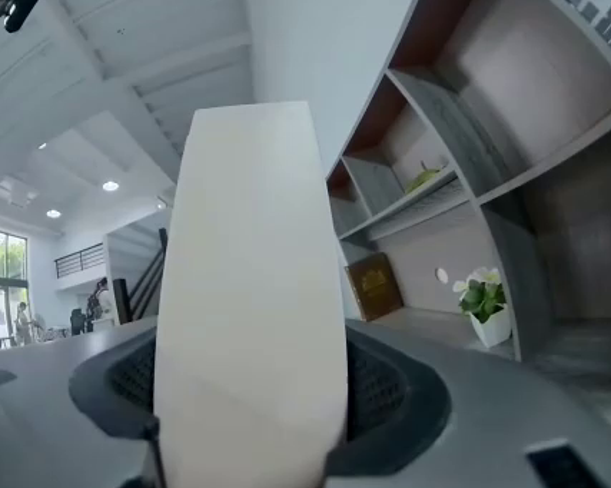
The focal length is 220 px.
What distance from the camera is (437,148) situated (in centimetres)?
45.3

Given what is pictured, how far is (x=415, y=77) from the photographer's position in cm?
32.4

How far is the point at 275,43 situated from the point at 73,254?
28.235 ft

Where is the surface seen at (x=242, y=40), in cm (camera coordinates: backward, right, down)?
(-114.4, -38.9, -150.6)

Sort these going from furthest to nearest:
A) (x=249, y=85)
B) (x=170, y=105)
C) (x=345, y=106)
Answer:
(x=249, y=85)
(x=170, y=105)
(x=345, y=106)

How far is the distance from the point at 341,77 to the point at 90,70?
166.1 centimetres

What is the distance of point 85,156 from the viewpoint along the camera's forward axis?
3459 millimetres

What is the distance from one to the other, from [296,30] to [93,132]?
18.165ft

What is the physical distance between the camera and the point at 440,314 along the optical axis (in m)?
0.622

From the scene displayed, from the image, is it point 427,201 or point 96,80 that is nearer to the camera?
point 427,201

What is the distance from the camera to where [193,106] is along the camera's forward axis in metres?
1.720

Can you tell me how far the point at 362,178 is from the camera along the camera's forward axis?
0.609m

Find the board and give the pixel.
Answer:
[252,275]

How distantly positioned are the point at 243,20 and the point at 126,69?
3.275 feet

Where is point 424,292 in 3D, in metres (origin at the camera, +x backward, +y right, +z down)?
(-0.697, 0.386, 0.162)

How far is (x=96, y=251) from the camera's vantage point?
5017 mm

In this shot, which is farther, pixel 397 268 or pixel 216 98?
pixel 216 98

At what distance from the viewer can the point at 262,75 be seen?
4.469ft

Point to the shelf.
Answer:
(480, 176)
